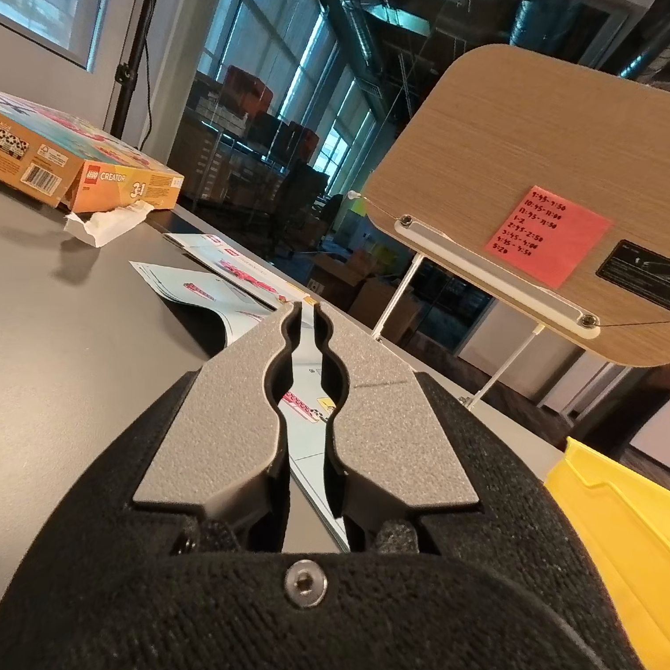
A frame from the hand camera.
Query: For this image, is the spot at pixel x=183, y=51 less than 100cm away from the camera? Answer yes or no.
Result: No.
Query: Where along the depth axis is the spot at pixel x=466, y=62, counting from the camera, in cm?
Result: Roughly 40.9cm.
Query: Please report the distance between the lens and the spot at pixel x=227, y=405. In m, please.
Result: Roughly 0.084m.
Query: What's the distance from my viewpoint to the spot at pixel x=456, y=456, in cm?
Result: Roughly 7.5cm.
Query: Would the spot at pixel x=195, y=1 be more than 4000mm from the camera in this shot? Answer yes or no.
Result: No.
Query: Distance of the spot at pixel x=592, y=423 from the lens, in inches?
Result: Roughly 100.1in.
